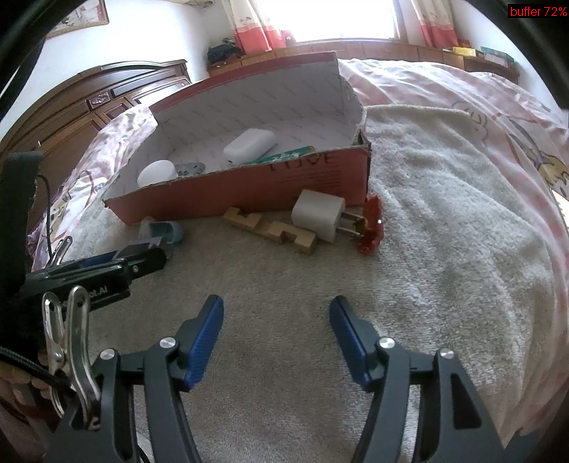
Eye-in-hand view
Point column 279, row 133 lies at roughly 239 mm from the camera.
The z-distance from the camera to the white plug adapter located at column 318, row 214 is 130 mm.
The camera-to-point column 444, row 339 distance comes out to 86 mm.
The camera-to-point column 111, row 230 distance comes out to 243 mm.
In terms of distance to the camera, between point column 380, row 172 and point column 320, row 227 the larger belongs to point column 380, row 172.
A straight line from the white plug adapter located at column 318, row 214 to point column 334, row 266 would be 34 mm long.
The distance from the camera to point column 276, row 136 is 235 mm.
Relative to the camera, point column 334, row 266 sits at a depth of 134 mm.
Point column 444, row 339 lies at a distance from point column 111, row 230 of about 369 mm.
